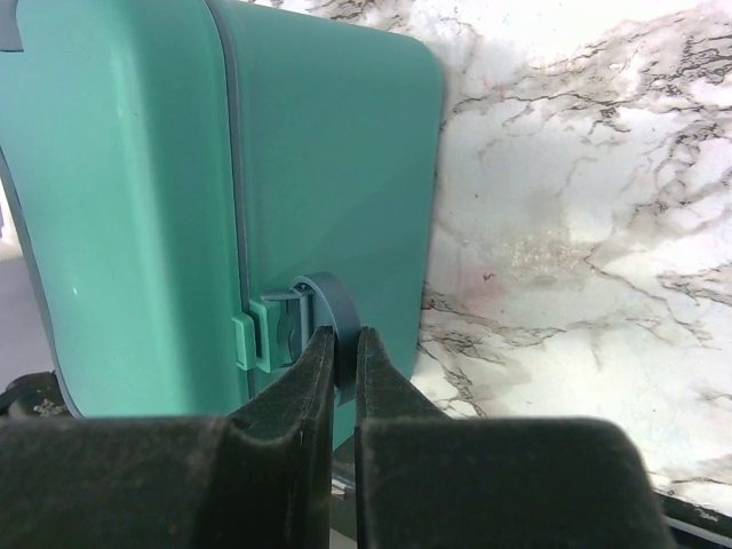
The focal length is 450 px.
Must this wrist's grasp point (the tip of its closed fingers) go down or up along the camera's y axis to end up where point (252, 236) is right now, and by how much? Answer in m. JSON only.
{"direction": "up", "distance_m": 0.033}

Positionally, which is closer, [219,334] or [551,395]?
[219,334]

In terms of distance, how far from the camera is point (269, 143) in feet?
0.464

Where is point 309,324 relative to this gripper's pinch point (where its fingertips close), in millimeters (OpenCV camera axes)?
(-14, -4, 1)

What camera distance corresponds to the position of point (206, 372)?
0.149 metres

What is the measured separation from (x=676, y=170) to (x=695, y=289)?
0.171ft

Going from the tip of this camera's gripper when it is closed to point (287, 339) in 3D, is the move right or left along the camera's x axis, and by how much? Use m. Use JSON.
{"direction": "left", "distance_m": 0.022}

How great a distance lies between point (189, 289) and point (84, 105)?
5.9 centimetres

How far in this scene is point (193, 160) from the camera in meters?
0.125

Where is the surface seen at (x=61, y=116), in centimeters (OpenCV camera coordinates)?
(-9.4, -4.9, 13.6)

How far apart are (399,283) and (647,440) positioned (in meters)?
0.148

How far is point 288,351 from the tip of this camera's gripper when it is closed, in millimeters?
24

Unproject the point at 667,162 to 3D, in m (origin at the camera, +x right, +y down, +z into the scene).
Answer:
(0.124, -0.047, 0.184)

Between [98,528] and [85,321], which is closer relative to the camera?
[98,528]

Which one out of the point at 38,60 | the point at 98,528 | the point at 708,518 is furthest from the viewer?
the point at 708,518

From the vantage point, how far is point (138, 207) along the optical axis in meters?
0.123

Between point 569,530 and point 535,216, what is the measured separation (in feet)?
0.693

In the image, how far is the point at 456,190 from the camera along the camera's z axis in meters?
0.243

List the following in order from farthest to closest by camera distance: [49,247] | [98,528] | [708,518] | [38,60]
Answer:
[708,518] > [49,247] > [38,60] > [98,528]

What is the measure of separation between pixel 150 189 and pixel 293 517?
9.8 cm

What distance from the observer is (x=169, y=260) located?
0.130 m

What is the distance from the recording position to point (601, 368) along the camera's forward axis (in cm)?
22.6

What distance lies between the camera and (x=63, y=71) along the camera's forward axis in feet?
0.421

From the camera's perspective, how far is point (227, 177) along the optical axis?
0.133 m

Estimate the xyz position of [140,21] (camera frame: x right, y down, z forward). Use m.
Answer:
(-0.057, -0.063, 0.110)

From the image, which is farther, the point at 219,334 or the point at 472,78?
the point at 472,78

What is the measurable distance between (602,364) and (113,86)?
0.767 ft
